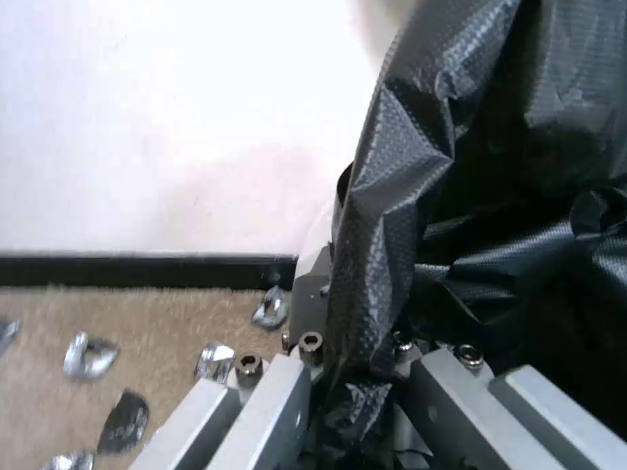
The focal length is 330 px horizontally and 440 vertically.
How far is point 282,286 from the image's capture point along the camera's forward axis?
559 mm

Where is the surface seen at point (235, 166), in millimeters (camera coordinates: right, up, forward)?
(-105, 69, 446)

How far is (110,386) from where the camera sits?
0.439m

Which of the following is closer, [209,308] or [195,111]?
[195,111]

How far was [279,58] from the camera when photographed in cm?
37.9

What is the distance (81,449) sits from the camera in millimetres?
393

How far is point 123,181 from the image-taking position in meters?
0.443

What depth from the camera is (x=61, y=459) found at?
0.383 m

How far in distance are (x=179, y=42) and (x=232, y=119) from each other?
0.278ft

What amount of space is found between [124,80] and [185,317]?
267 millimetres

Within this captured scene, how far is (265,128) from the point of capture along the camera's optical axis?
0.422 m

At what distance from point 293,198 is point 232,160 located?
96 mm

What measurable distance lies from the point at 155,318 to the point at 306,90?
13.54 inches

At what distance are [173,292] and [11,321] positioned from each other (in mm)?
222

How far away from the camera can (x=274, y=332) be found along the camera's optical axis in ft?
1.689

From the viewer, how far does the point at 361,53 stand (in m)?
0.384

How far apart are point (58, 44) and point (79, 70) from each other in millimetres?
24

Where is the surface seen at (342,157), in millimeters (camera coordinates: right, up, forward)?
(40, 79, 454)

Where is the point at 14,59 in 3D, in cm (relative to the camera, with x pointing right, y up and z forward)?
(-32.2, 14.2, 35.6)

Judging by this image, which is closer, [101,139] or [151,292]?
[101,139]

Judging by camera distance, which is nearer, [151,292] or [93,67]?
[93,67]
